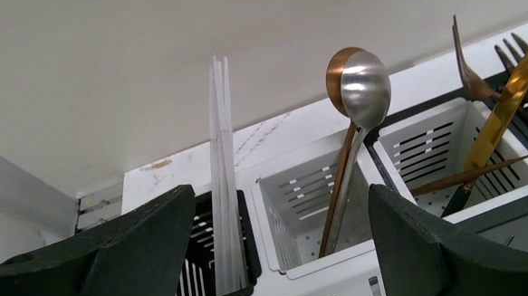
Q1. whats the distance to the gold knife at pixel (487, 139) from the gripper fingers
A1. 17.4cm

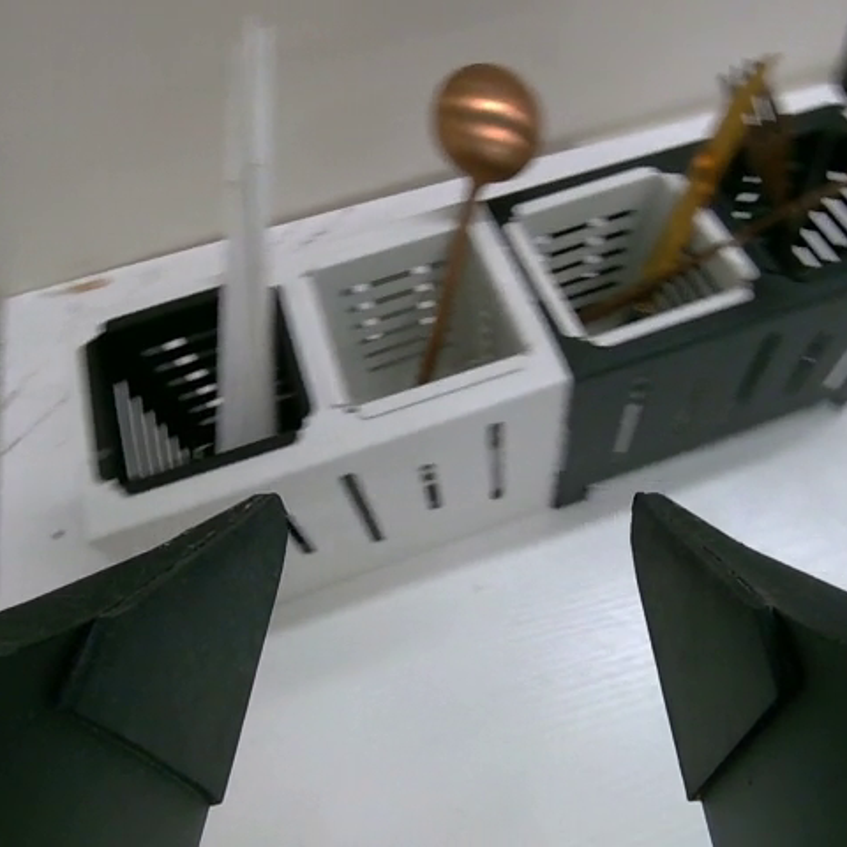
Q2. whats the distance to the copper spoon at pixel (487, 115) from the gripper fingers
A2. 20.2cm

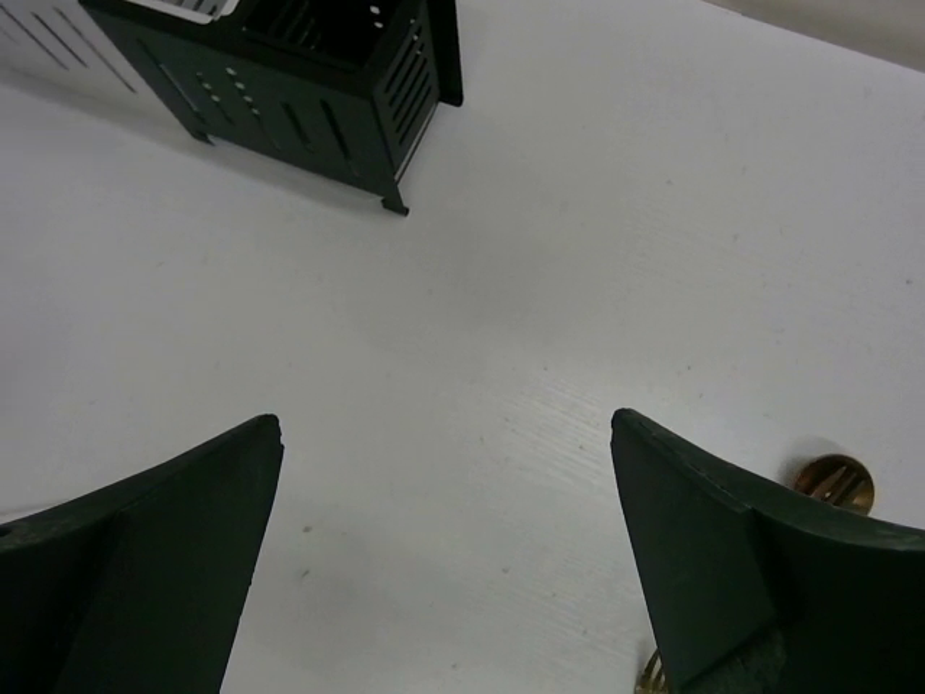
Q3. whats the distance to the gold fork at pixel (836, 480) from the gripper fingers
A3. 30.4cm

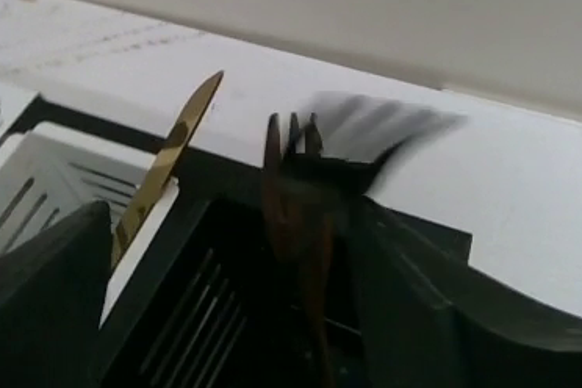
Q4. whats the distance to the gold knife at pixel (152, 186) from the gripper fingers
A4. 7.9cm

